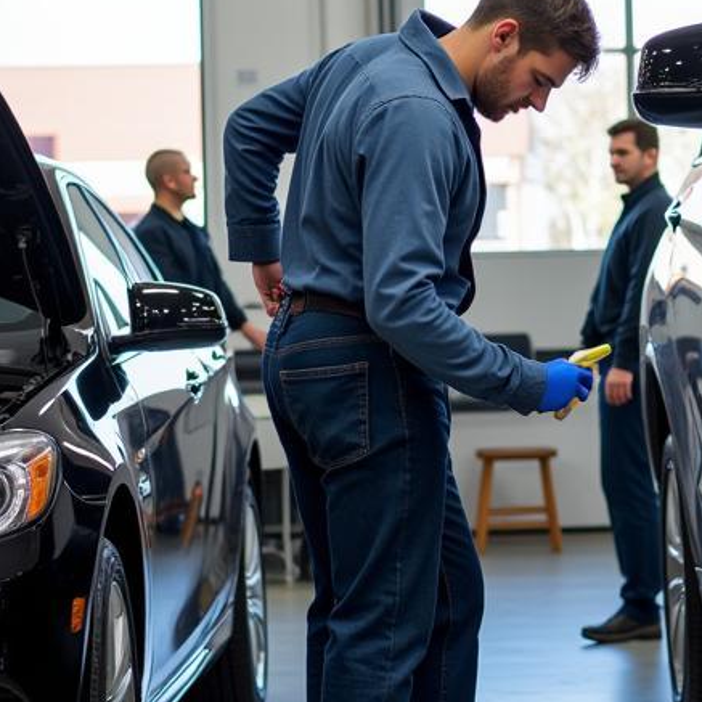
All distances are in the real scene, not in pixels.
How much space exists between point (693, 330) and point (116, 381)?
115cm

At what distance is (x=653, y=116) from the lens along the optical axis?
377cm

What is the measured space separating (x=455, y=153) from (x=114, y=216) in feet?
6.66

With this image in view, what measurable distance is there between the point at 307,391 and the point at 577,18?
79cm

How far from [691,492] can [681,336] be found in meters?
0.38

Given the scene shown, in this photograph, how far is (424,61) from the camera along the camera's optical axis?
12.5 ft

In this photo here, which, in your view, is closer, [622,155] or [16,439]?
[16,439]

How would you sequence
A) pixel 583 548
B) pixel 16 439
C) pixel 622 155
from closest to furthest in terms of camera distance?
pixel 16 439 < pixel 622 155 < pixel 583 548

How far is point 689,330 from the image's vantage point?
14.8ft

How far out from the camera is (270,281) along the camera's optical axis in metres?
4.40

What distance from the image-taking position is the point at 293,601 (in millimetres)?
9432

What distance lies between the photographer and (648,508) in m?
7.85

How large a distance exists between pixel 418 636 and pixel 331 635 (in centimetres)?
15

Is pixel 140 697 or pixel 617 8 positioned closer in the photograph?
pixel 140 697

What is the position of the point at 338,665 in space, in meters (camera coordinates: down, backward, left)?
(0.53, -3.77, 0.02)

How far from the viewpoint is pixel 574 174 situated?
41.1 ft

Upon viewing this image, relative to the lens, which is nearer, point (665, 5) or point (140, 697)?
point (140, 697)

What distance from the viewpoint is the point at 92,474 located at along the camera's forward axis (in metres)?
3.73

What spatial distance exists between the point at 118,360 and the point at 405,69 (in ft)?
3.18

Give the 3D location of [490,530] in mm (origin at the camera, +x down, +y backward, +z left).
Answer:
(985, -12157, -765)

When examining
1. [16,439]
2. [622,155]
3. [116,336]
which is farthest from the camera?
[622,155]

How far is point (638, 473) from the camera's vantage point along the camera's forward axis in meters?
7.90

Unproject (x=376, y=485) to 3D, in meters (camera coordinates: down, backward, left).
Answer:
(0.23, -3.73, -0.04)
